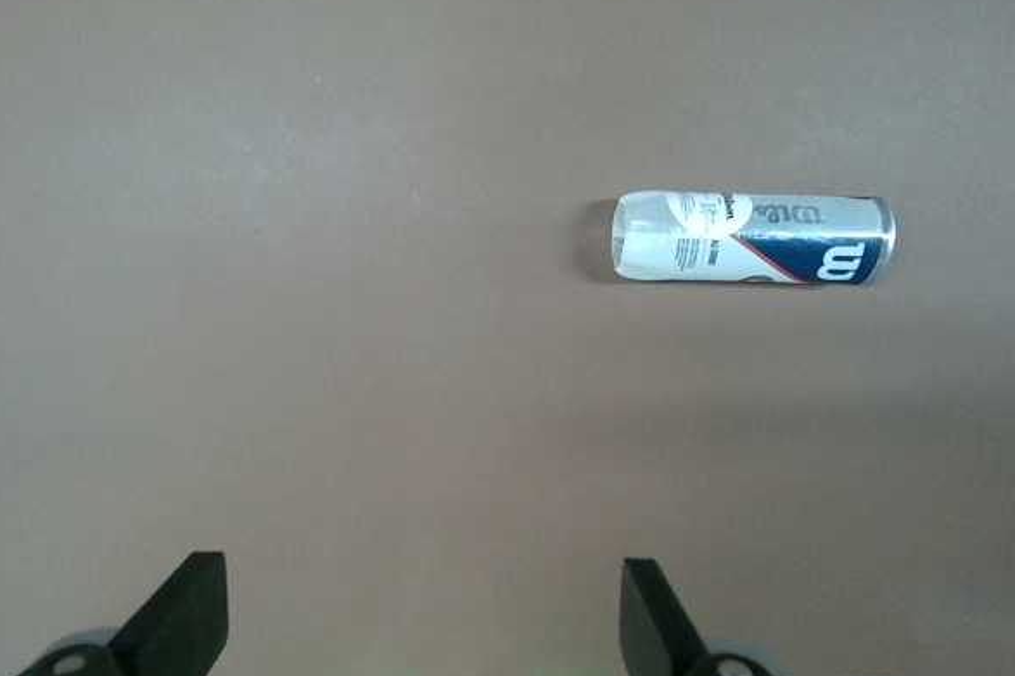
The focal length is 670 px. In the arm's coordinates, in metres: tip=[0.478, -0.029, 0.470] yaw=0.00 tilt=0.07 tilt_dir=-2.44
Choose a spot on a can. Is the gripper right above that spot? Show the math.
Can: pixel (671, 235)
Where the gripper would land: (481, 342)
Gap right in the image ≈ 0.158 m
Gap up in the image ≈ 0.095 m
Image right, in the arm's axes = (cos(yaw), sin(yaw)) = (cos(0.00), sin(0.00)) = (1.000, 0.000)
Image up, in the arm's axes = (-sin(yaw), cos(yaw)) = (0.000, 1.000)
Move = gap right × image right + gap up × image up = 0.158 × (1.000, 0.000) + 0.095 × (0.000, 1.000) = (0.158, 0.095) m
Goal = tip + move = (0.478, -0.029) + (0.158, 0.095) = (0.636, 0.066) m
Distance to move = √(0.158² + 0.095²) = 0.184 m
Lined up (within 0.02 m)? 0.184 ≥ 0.02, so no
